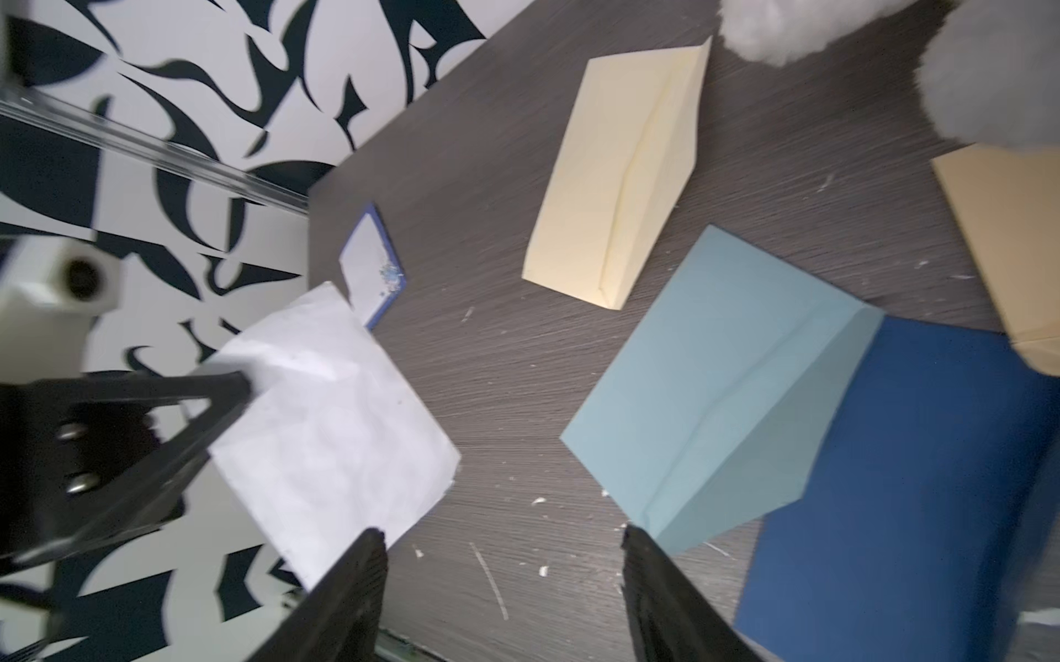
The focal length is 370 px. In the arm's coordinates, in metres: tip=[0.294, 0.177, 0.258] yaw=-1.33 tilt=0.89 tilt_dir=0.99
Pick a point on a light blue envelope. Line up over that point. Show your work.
Light blue envelope: at (697, 428)
Spot straight below the gripper: (721, 445)
Gap right in the picture ≈ -0.016 m
Gap up in the picture ≈ 0.010 m
Picture right, in the arm's axes = (cos(yaw), sin(yaw)) = (cos(-1.33), sin(-1.33)) = (0.238, -0.971)
Picture up, in the arm's axes = (-sin(yaw), cos(yaw)) = (0.971, 0.238)
Move = gap right × picture right + gap up × picture up = -0.016 × (0.238, -0.971) + 0.010 × (0.971, 0.238) = (0.006, 0.018) m
Goal = tip + move = (0.294, 0.177) + (0.006, 0.018) = (0.300, 0.195) m
Distance to move = √(0.006² + 0.018²) = 0.019 m
Already lined up (within 0.02 m)? 0.019 < 0.02, so yes
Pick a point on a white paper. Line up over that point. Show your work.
White paper: at (337, 458)
Spot straight below the gripper: (721, 445)
Gap right in the picture ≈ -0.120 m
Gap up in the picture ≈ 0.005 m, after correcting for the viewing angle (in raw pixels, the point is below the landing spot)
Picture right, in the arm's axes = (cos(yaw), sin(yaw)) = (cos(-1.33), sin(-1.33)) = (0.238, -0.971)
Picture up, in the arm's axes = (-sin(yaw), cos(yaw)) = (0.971, 0.238)
Move = gap right × picture right + gap up × picture up = -0.120 × (0.238, -0.971) + 0.005 × (0.971, 0.238) = (-0.024, 0.118) m
Goal = tip + move = (0.294, 0.177) + (-0.024, 0.118) = (0.270, 0.295) m
Distance to move = √((-0.024)² + 0.118²) = 0.120 m
Already lined up (within 0.02 m)? 0.120 ≥ 0.02, so no
